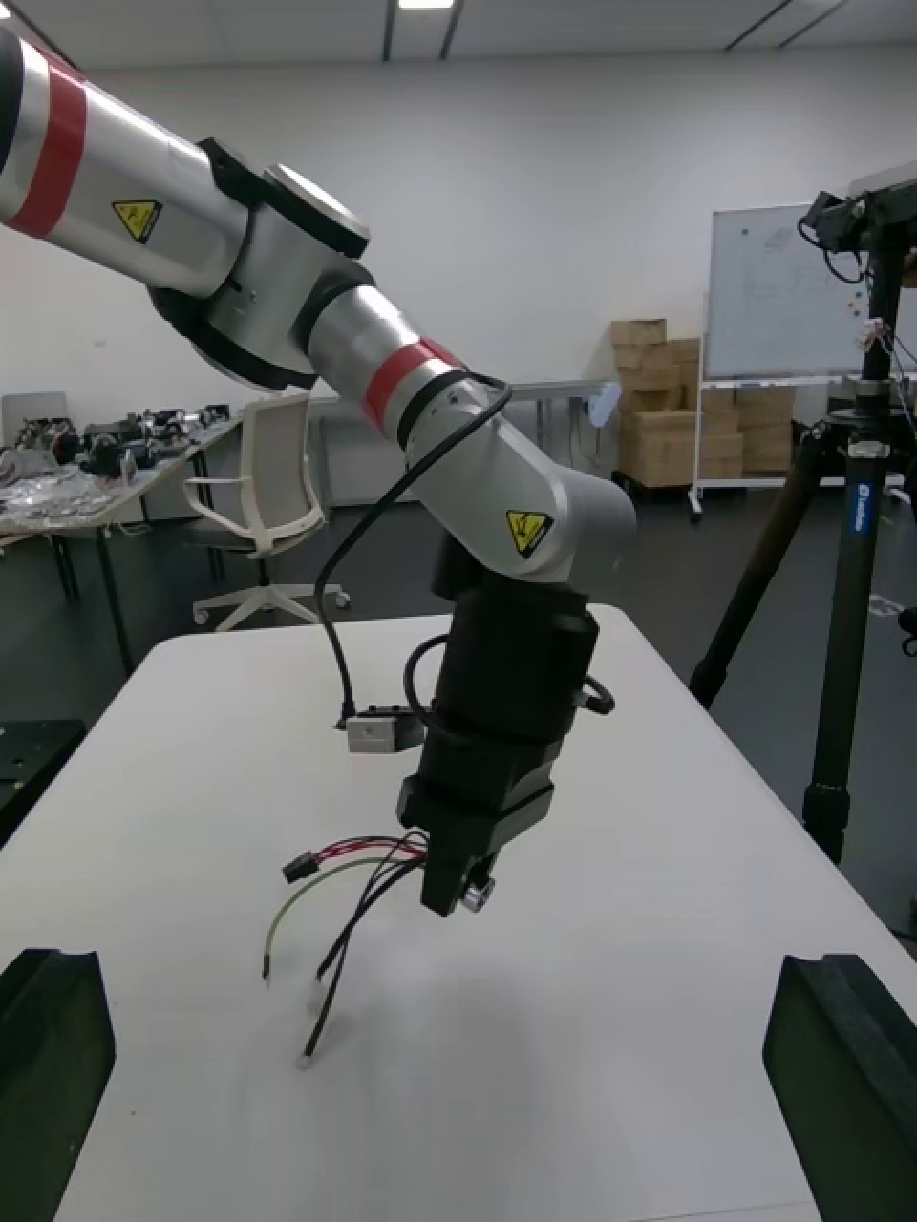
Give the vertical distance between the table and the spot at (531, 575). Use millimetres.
291
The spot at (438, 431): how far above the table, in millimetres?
364
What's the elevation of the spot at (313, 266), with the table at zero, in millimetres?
459
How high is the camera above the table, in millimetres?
408
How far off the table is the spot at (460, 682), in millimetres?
226
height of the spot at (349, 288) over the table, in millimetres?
447
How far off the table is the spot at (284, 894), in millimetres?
0
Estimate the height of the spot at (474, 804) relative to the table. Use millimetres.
159
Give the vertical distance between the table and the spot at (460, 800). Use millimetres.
161
